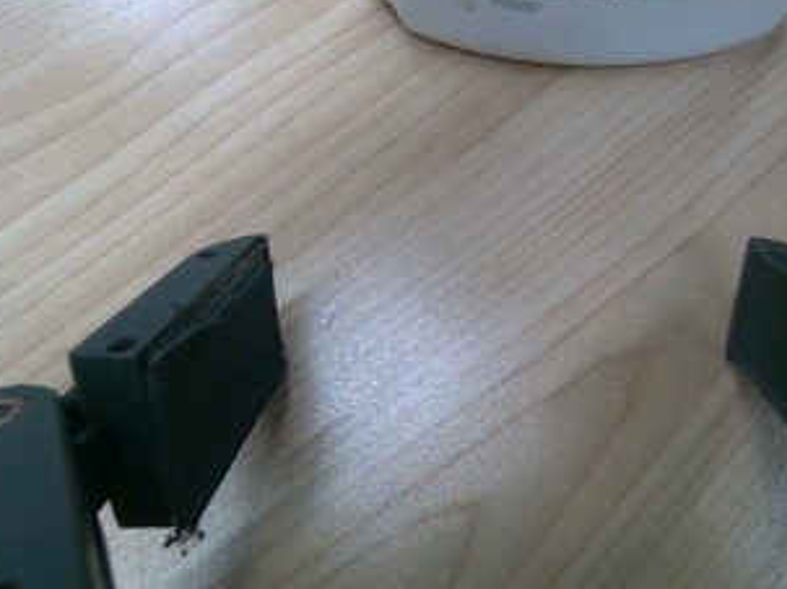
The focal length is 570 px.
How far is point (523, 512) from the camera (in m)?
0.092
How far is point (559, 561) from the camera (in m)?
0.089
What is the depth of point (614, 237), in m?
0.114
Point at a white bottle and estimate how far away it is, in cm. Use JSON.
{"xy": [557, 14], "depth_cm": 11.9}
